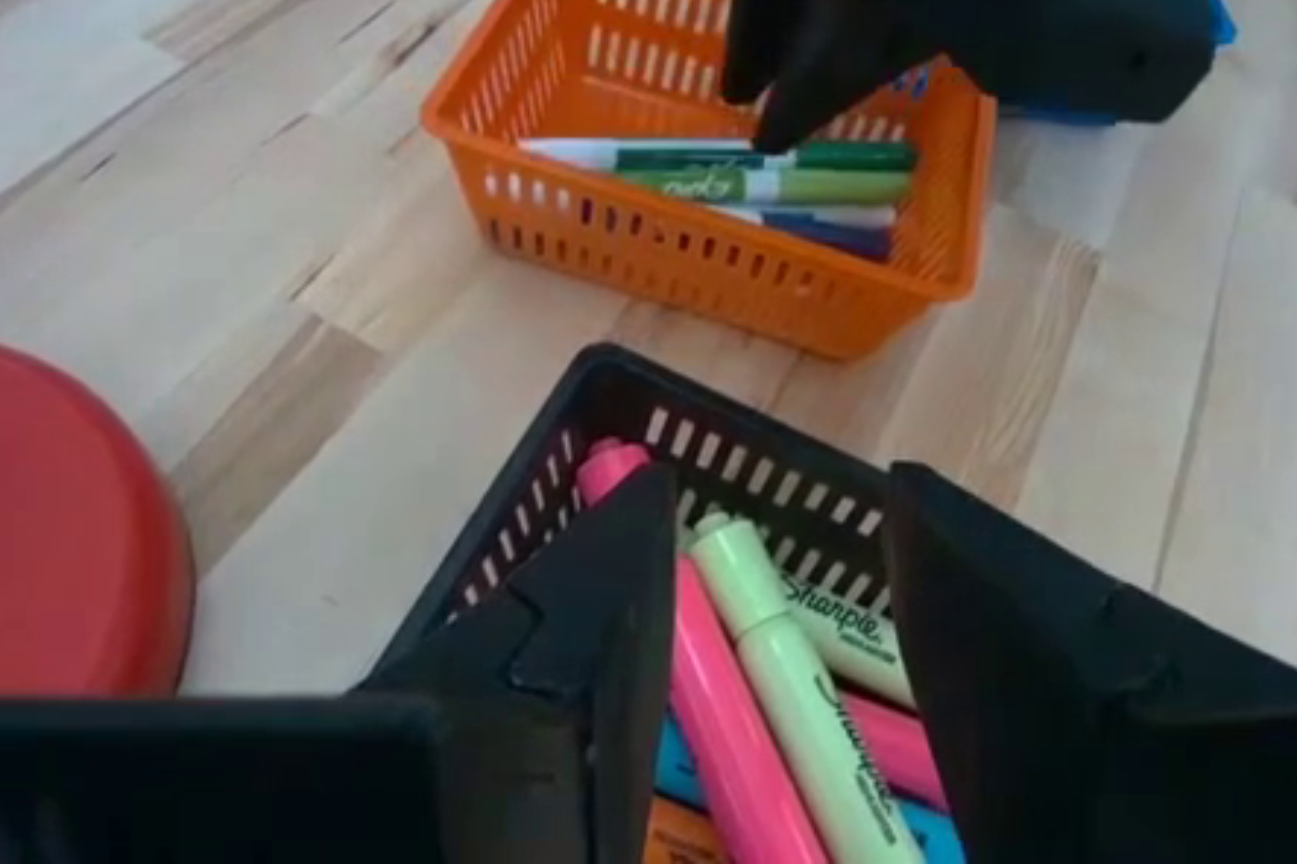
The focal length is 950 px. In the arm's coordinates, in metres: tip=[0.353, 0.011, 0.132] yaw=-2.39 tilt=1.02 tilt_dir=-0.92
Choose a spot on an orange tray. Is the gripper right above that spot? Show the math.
Orange tray: at (633, 250)
Spot straight below the gripper: (658, 798)
Error right in the image ≈ -0.014 m
Error up in the image ≈ 0.136 m
Image right, in the arm's axes = (cos(yaw), sin(yaw)) = (cos(-2.39), sin(-2.39)) = (-0.731, -0.683)
Image up, in the arm's axes = (-sin(yaw), cos(yaw)) = (0.683, -0.731)
Move = error right × image right + error up × image up = -0.014 × (-0.731, -0.683) + 0.136 × (0.683, -0.731) = (0.103, -0.090) m
Goal = tip + move = (0.353, 0.011) + (0.103, -0.090) = (0.456, -0.079) m
Length of the move = √(0.103² + (-0.090)²) = 0.137 m
Lined up (within 0.02 m)? 0.137 ≥ 0.02, so no
